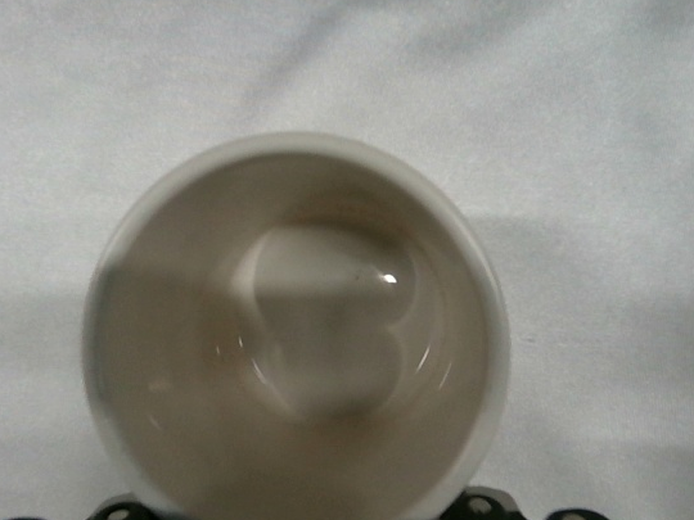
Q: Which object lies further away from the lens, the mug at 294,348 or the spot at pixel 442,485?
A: The mug at 294,348.
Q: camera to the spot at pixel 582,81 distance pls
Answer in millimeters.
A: 183 millimeters.
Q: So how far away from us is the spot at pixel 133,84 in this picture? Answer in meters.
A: 0.202 meters.
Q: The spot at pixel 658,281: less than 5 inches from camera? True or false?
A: False.
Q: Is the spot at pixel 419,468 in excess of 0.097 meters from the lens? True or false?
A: True.
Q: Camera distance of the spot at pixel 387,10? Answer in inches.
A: 7.6 inches.
